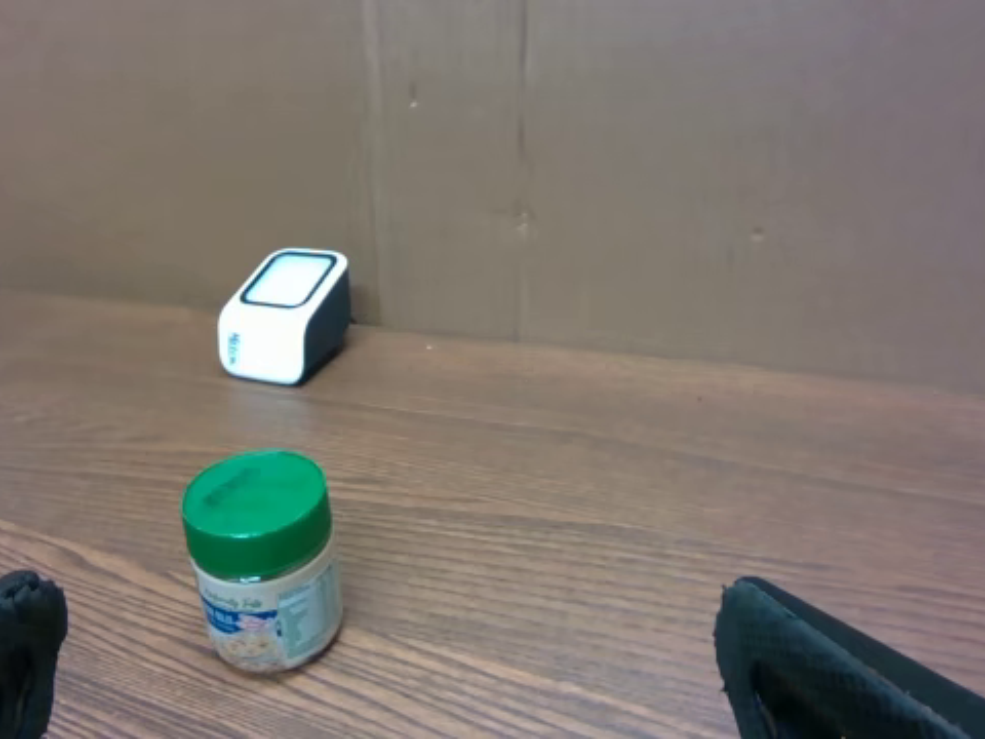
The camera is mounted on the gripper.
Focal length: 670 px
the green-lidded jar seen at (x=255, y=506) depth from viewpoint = 292 millimeters.
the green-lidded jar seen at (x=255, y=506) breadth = 60 millimeters.
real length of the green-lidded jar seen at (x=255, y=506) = 99 millimeters.
